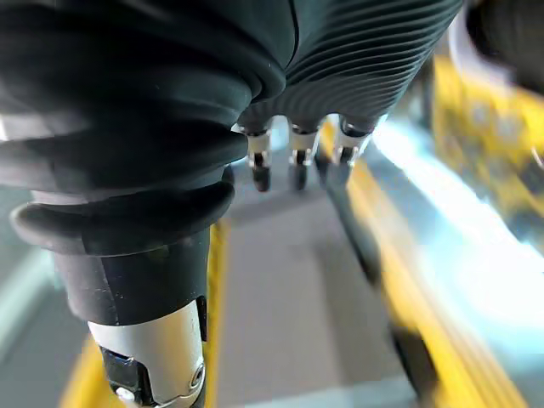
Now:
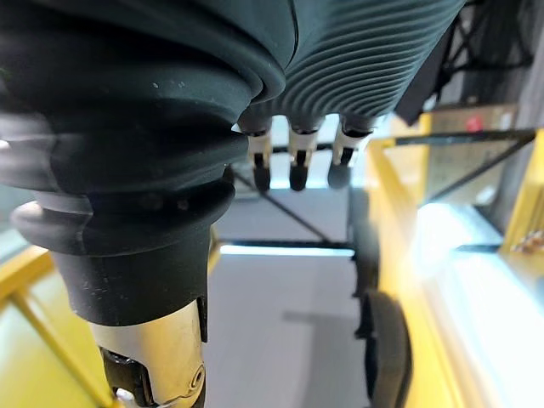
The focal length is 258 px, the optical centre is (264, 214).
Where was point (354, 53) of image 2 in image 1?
on the gripper
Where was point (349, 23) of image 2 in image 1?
on the gripper
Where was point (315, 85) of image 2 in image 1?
on the gripper
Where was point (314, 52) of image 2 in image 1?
on the gripper
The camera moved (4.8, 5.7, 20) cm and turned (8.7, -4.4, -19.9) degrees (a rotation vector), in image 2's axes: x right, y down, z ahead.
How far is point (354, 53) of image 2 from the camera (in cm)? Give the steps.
Match in image 1: it moves with the camera, so can't triangulate
Depth by eye ≈ 8.0 cm
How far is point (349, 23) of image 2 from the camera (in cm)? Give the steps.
Match in image 1: it moves with the camera, so can't triangulate
Depth by eye ≈ 6.8 cm
